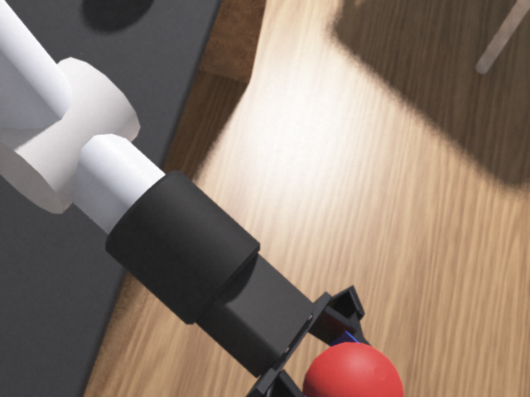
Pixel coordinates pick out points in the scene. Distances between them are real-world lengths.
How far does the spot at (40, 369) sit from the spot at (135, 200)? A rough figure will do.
I'd say 0.20 meters.
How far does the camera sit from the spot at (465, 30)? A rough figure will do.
Around 1.75 meters.
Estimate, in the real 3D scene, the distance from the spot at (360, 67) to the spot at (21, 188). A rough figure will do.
Close to 1.25 meters.
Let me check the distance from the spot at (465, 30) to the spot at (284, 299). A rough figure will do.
I'd say 1.41 meters.
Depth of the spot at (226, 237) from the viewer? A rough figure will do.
Looks like 0.47 meters.
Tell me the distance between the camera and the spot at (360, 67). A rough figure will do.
It's 1.66 meters away.
